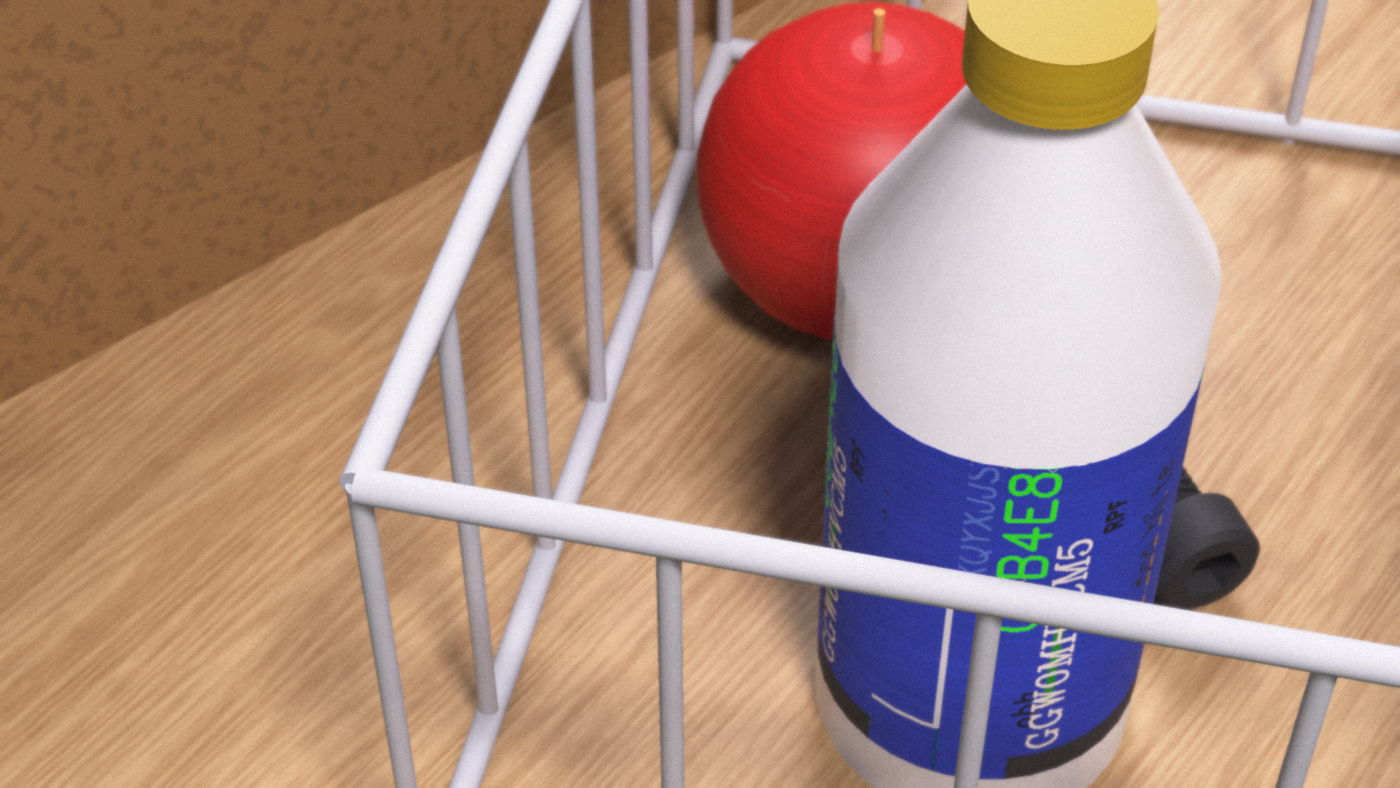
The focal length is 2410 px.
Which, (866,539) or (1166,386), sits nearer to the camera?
(1166,386)

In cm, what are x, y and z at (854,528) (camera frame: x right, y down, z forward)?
(2.9, 2.5, 44.9)

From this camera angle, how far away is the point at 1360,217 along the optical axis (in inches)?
24.17

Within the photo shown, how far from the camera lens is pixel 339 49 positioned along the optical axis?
1.893 ft

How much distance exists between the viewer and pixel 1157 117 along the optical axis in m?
0.635

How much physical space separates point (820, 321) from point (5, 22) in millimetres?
190

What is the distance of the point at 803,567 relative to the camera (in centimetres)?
36.9

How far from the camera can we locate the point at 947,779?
481 millimetres

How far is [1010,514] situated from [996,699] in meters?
0.054

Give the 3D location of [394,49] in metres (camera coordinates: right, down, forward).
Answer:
(-0.075, -0.084, 0.589)

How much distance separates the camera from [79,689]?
0.513 metres

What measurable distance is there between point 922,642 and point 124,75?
8.80 inches

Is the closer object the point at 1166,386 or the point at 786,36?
the point at 1166,386

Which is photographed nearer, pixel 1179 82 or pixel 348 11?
pixel 348 11

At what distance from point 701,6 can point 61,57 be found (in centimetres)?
19.6

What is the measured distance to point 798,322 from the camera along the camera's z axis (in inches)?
22.02

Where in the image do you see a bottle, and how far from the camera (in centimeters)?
(1012, 396), 39.9 centimeters

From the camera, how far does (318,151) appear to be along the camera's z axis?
59.2cm
